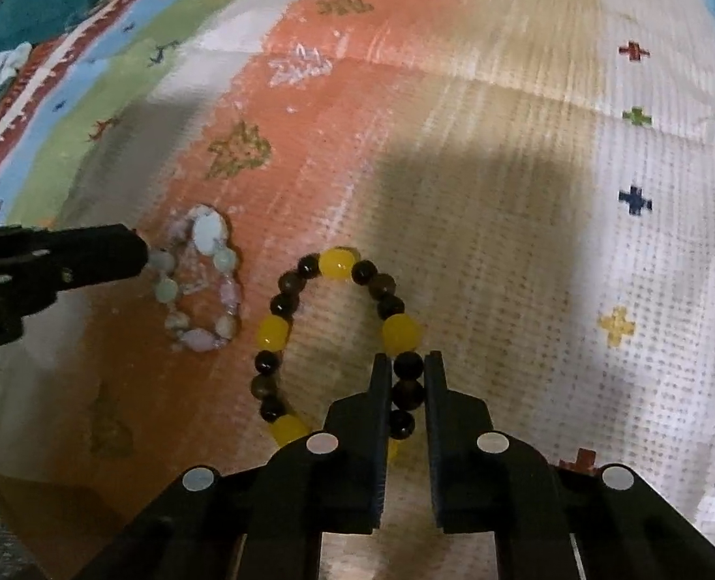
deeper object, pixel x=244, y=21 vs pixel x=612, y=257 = pixel x=244, y=21
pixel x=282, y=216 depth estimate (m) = 0.172
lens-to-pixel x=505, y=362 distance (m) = 0.133
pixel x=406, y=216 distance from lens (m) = 0.160
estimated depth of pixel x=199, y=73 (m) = 0.230
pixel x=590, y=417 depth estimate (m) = 0.118
